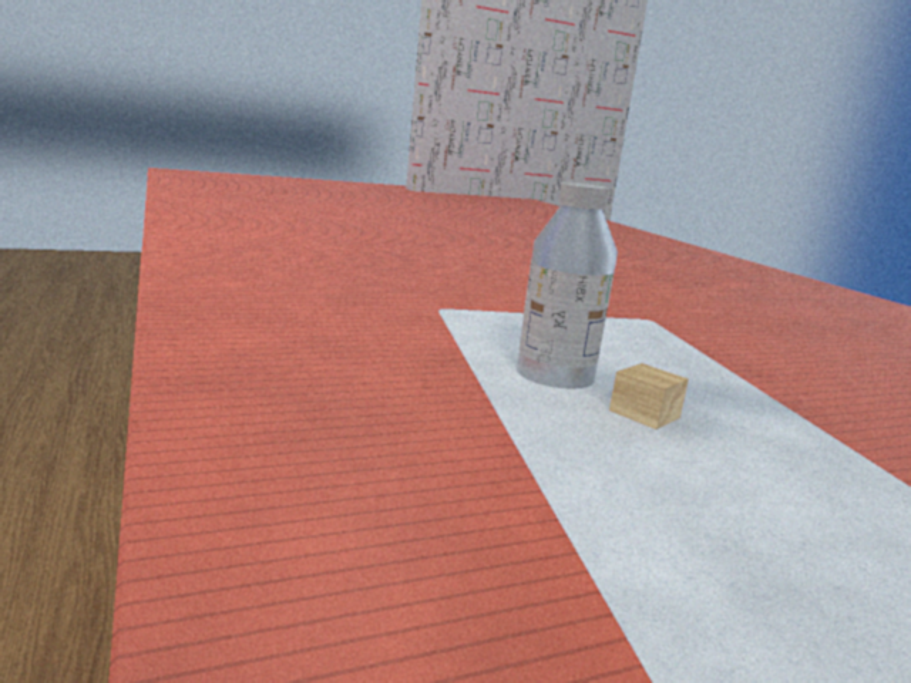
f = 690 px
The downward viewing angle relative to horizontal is 17°.
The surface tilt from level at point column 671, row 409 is 90°.
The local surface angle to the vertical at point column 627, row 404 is 0°.
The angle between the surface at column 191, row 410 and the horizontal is 0°.
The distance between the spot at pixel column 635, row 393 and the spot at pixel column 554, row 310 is 7.3 centimeters.
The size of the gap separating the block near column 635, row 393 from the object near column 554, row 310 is 3.1 centimeters.
